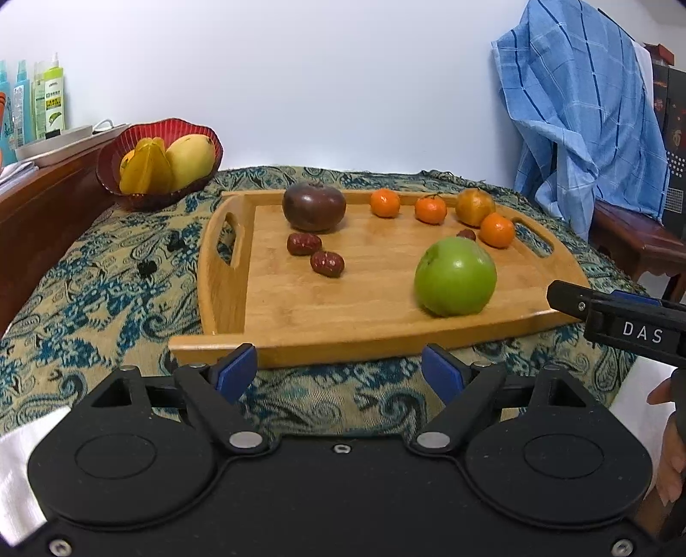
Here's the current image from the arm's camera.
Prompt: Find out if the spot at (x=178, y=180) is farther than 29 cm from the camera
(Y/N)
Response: Y

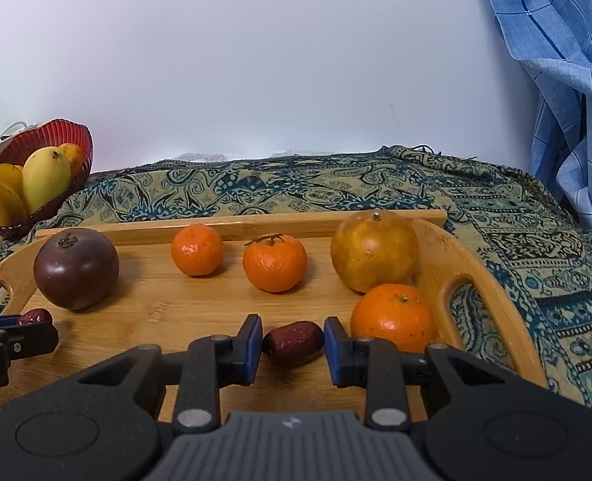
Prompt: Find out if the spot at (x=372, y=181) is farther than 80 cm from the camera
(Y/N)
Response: N

